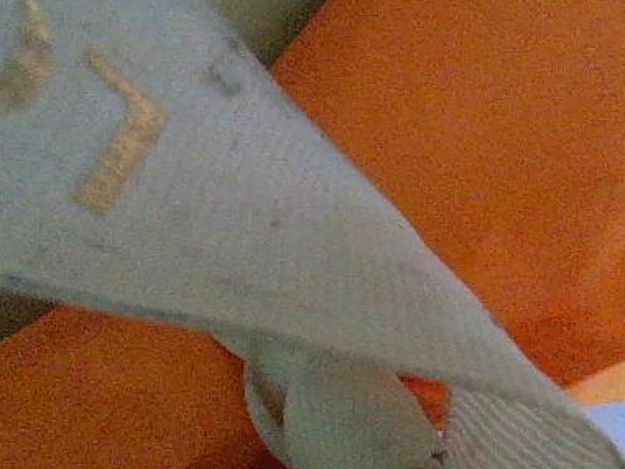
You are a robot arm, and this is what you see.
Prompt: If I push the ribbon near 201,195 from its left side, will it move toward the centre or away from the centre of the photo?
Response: Toward the centre

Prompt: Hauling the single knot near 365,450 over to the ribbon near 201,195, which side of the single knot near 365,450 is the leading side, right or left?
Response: Left

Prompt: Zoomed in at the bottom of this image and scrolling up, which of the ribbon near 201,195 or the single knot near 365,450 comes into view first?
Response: The single knot

